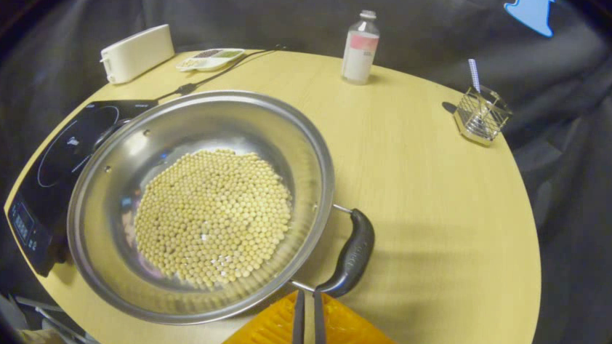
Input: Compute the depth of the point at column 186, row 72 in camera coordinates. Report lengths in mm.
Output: Its depth is about 462 millimetres.
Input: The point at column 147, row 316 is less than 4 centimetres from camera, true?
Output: no
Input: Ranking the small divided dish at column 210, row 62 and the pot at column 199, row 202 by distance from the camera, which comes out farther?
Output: The small divided dish is the farther one.
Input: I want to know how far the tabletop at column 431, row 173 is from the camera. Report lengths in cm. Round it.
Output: About 28 centimetres from the camera.
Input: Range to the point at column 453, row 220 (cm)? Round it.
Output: I'd say 23 centimetres.
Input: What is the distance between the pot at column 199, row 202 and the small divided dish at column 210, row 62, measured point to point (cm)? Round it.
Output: Just about 43 centimetres.
